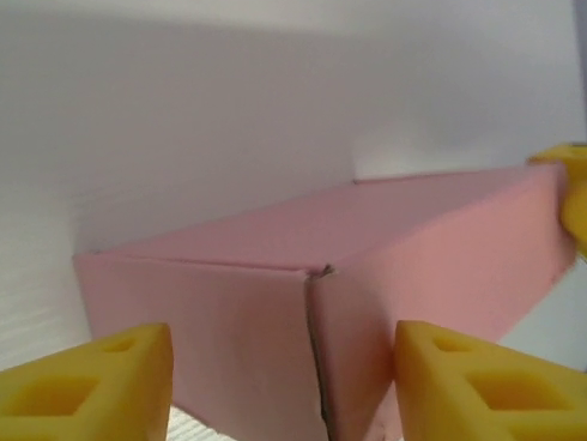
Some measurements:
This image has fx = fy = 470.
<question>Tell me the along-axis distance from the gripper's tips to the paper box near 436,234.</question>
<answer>18 mm</answer>
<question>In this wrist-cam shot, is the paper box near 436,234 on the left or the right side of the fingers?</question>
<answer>right</answer>
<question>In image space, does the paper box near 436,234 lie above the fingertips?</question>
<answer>yes</answer>
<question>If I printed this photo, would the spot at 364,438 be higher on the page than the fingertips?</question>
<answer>no</answer>
